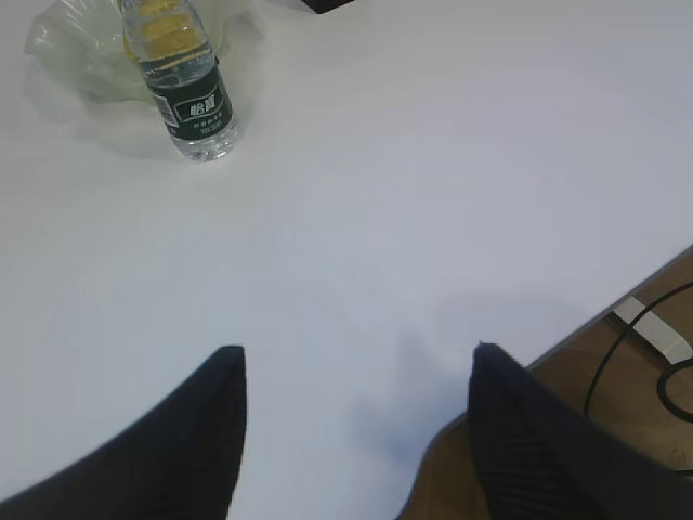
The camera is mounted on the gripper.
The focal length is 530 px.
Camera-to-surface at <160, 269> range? Around 0.412 m.
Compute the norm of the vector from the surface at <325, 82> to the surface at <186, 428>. Around 0.489 m.
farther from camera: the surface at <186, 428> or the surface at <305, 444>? The surface at <305, 444>.
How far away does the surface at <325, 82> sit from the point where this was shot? Around 0.535 m.
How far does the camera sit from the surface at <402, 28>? Around 0.579 m.
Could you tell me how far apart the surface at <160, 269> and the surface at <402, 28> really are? Around 0.364 m.
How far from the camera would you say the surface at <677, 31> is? Around 0.534 m.
